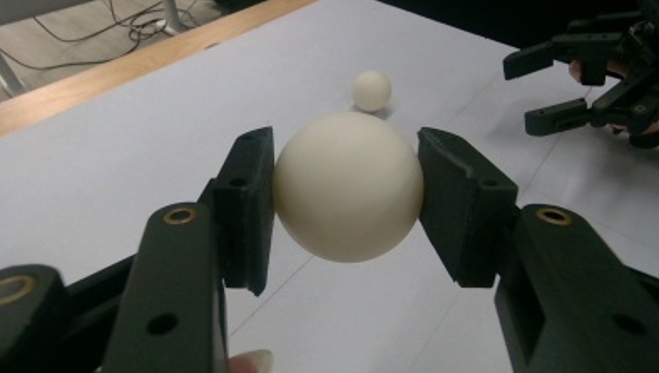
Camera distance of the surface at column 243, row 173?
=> roughly 0.086 meters
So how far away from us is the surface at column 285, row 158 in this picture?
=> roughly 0.107 meters
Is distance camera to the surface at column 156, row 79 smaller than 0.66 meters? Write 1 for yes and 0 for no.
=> 1
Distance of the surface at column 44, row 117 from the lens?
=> roughly 0.377 meters
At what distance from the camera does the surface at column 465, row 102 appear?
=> roughly 0.400 meters
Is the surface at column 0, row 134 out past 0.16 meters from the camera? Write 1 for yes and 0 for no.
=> 1
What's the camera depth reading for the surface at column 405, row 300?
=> roughly 0.237 meters
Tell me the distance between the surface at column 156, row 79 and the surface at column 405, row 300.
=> roughly 0.351 meters
